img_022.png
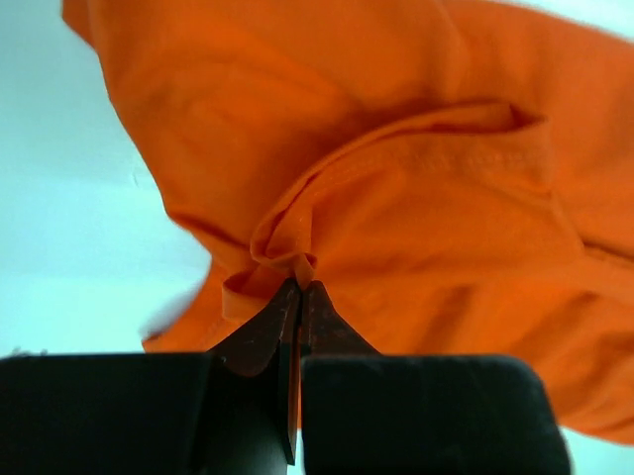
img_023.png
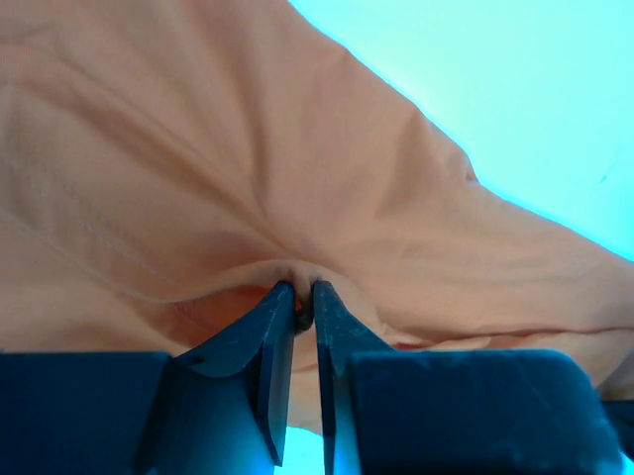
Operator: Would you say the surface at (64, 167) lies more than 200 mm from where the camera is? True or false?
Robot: False
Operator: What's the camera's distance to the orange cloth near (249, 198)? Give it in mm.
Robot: 173 mm
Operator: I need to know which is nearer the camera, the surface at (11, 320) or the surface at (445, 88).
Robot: The surface at (11, 320)
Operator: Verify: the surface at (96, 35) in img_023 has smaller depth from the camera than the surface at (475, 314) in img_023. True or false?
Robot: True
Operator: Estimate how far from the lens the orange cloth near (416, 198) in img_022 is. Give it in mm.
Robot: 167 mm
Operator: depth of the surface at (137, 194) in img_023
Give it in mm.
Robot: 155 mm
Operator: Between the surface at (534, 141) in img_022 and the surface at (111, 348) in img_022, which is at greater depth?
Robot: The surface at (111, 348) in img_022
